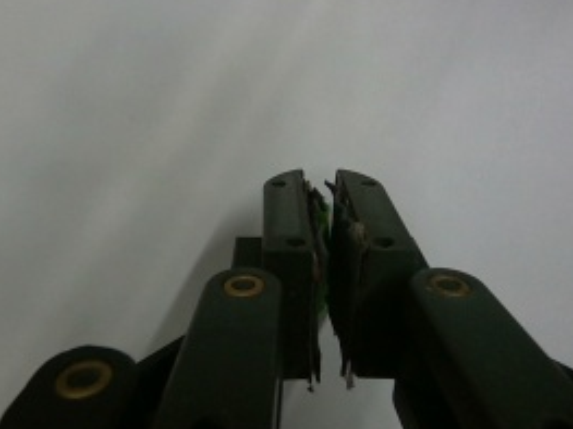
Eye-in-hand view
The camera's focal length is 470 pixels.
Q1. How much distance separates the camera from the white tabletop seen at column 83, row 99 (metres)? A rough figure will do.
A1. The white tabletop seen at column 83, row 99 sits about 0.13 metres away.

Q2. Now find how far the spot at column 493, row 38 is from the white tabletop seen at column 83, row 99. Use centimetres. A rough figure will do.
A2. It comes to 12 centimetres.

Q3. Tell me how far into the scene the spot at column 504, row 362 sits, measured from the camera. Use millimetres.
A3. The camera is 59 millimetres from the spot at column 504, row 362.

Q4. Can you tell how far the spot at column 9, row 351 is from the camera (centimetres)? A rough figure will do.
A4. 11 centimetres or so.

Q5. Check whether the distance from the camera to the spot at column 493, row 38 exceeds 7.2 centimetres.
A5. Yes.

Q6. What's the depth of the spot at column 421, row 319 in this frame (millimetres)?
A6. Maybe 70 millimetres.

